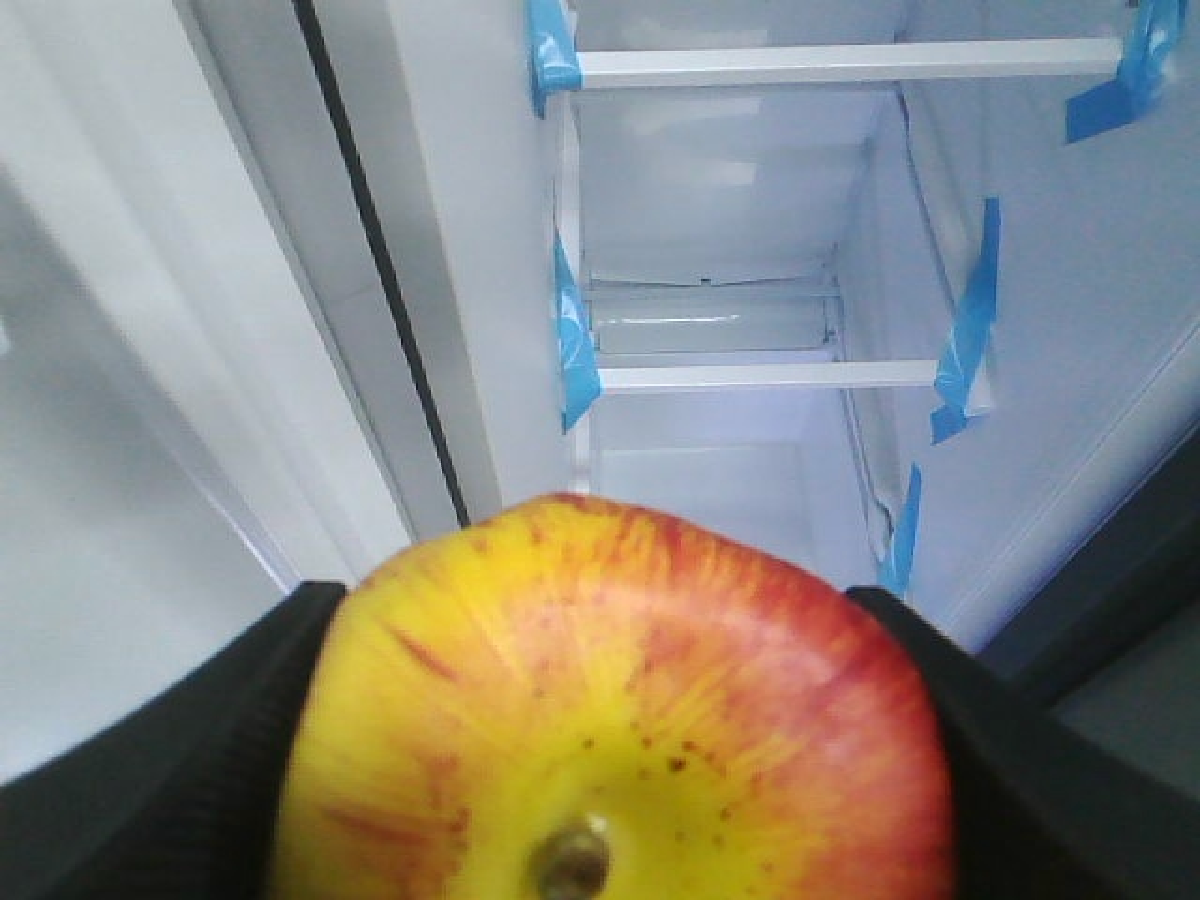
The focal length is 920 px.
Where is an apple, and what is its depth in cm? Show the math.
Position in the image: (582, 698)
Endpoints: (308, 697), (927, 697)
Span in the image = 927 - 308 = 619 px
True span ~ 5.8 cm
Depth = focal length * true span / span in the image = 920 * 5.8 / 619 = 8.6 cm
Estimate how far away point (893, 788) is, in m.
0.081
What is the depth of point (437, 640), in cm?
8.4
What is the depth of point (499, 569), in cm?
8.8
